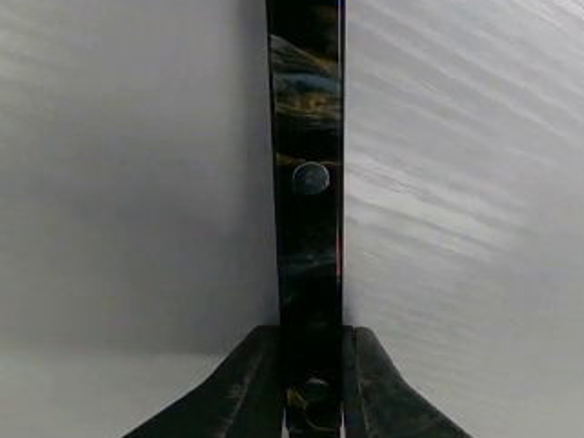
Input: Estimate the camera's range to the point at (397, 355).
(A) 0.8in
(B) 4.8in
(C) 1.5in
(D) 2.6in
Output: (B)
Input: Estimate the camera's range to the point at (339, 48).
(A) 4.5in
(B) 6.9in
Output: (A)
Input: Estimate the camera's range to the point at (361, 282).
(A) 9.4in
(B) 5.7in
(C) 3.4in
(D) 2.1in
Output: (B)
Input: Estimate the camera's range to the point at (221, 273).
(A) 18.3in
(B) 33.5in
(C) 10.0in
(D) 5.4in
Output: (D)
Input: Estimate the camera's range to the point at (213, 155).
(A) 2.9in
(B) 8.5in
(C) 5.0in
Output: (C)
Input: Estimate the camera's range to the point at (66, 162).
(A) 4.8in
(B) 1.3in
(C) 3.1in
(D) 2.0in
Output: (A)
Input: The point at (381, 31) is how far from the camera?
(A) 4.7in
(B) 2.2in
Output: (A)
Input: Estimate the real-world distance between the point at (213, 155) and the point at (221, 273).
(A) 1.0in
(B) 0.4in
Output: (A)
